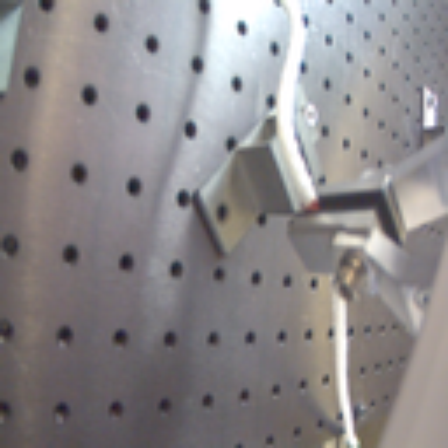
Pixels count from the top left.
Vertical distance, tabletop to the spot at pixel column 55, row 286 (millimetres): 0
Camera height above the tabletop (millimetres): 146
